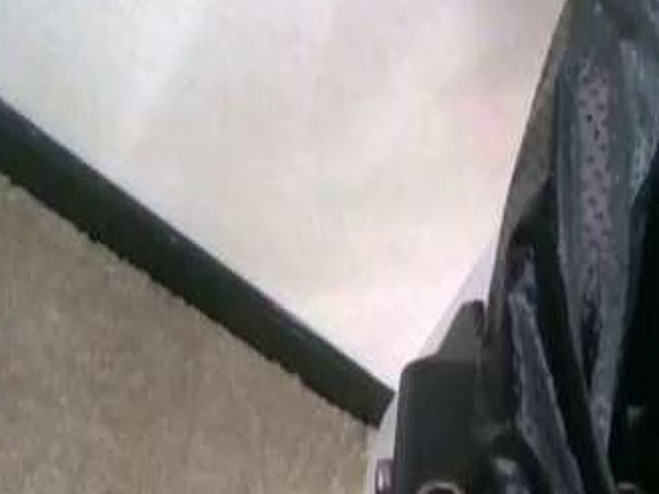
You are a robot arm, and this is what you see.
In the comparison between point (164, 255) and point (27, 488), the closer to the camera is point (27, 488).
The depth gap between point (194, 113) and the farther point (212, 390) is 11 centimetres.
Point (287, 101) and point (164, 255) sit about 17 centimetres from each other.
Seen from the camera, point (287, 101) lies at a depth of 43 centimetres.
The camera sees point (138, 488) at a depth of 50 centimetres.
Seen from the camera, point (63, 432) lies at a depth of 48 centimetres.
